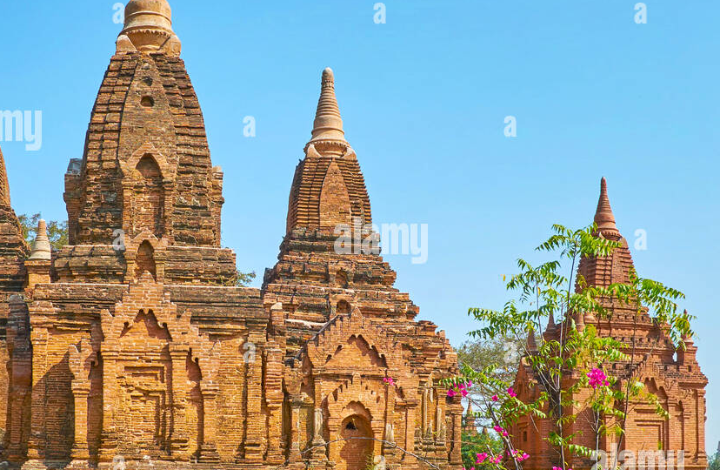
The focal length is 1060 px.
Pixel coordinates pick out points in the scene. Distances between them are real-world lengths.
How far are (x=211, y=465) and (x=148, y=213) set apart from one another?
5446 millimetres

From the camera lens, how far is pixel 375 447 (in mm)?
30385

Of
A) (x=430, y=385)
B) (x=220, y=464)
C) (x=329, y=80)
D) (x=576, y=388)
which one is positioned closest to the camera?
(x=576, y=388)

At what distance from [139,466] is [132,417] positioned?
1.02 meters

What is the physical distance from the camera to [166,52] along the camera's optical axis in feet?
77.4

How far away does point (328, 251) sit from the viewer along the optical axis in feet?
118

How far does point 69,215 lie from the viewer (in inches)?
970

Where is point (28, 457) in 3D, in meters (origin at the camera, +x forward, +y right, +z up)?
(19.92, -6.23, -4.17)

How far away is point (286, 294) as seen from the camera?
34190 millimetres

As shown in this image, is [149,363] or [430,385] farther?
[430,385]

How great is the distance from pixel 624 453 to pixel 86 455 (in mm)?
16879

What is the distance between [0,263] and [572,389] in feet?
75.5

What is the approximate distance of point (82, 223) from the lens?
2191 cm

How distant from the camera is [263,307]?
21.0 metres

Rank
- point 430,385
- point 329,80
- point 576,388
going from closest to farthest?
point 576,388
point 430,385
point 329,80

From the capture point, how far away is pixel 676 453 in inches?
1282

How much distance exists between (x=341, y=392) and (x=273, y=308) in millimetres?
8845

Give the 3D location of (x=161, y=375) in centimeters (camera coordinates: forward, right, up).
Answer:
(2018, -378, -267)

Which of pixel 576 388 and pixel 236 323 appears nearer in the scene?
pixel 576 388

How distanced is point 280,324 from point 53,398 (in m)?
4.65

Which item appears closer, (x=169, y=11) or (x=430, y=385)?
(x=169, y=11)

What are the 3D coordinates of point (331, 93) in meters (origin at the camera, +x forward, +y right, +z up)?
(39.76, -1.04, 5.24)

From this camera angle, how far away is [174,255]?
2141cm
